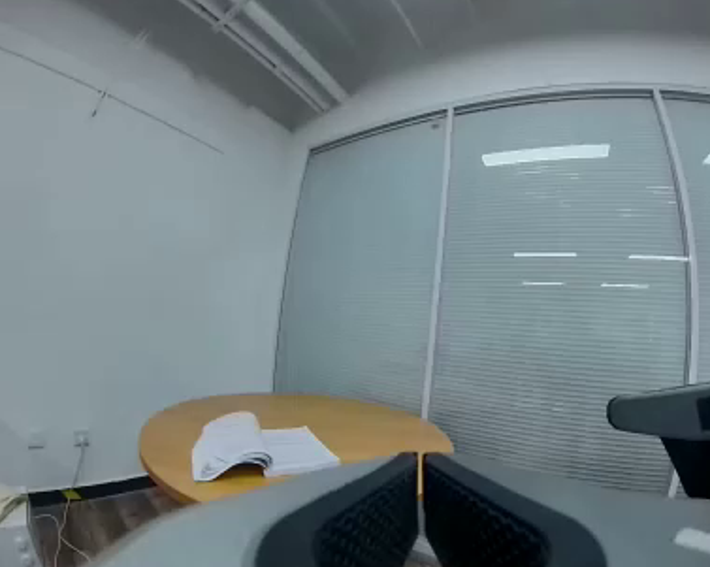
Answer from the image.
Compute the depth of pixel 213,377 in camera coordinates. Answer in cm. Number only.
174
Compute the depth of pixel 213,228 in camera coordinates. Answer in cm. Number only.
184
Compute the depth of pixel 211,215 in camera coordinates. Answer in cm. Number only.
184
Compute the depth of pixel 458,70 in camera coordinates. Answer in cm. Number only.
153
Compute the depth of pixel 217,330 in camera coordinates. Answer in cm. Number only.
180
